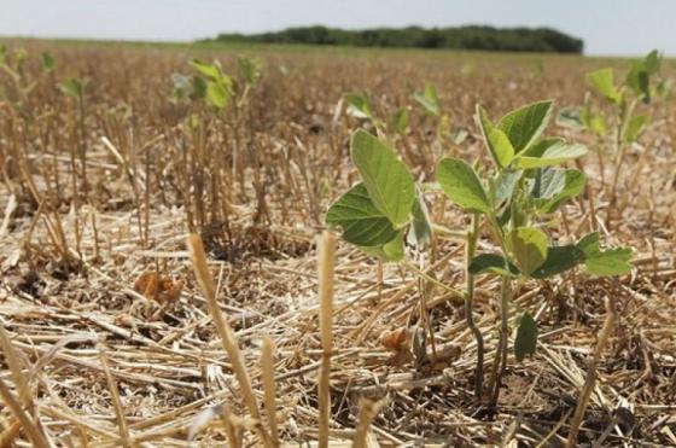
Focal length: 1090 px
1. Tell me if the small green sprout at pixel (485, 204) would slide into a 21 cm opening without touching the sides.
yes
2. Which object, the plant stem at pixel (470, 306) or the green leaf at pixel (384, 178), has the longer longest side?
plant stem
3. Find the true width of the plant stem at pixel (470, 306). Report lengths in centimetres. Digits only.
0.4
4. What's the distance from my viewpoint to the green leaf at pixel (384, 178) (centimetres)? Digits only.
59.1
